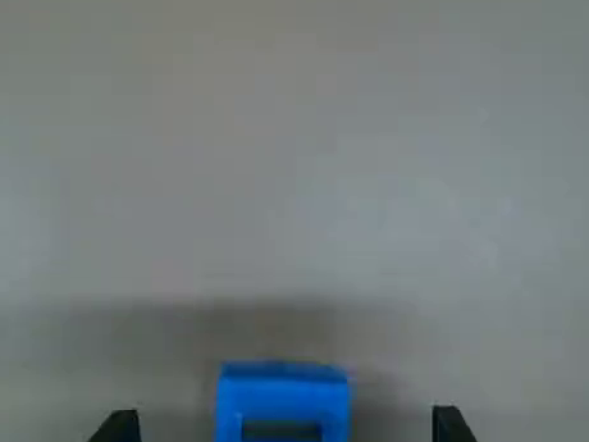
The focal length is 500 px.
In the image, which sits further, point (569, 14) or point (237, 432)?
point (569, 14)

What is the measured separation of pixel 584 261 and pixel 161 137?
199 millimetres

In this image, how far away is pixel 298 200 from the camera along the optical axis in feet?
0.740

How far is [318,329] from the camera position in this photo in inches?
8.59

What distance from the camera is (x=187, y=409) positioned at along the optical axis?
219 mm

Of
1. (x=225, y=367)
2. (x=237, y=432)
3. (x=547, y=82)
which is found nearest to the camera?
(x=237, y=432)

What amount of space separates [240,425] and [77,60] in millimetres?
184

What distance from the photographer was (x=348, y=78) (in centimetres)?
23.0

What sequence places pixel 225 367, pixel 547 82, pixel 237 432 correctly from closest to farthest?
pixel 237 432 → pixel 225 367 → pixel 547 82

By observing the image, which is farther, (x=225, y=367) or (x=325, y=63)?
(x=325, y=63)

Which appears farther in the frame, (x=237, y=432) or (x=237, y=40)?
(x=237, y=40)

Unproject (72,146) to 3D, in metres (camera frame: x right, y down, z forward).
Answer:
(-0.104, -0.035, 0.237)

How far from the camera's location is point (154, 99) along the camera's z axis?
0.777ft

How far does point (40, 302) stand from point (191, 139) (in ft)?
0.335

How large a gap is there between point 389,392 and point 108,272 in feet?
0.452

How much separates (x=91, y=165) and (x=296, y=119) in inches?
3.85

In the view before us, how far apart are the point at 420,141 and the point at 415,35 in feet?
0.166

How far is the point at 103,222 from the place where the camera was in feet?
0.761

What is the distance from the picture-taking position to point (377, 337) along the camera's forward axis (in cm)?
21.6

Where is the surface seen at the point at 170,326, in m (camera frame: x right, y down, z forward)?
(-0.055, 0.047, 0.224)

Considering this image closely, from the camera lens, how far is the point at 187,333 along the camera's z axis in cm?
22.3

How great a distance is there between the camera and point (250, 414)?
179mm

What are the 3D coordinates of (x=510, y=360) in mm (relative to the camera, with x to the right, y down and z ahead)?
(94, 61, 210)
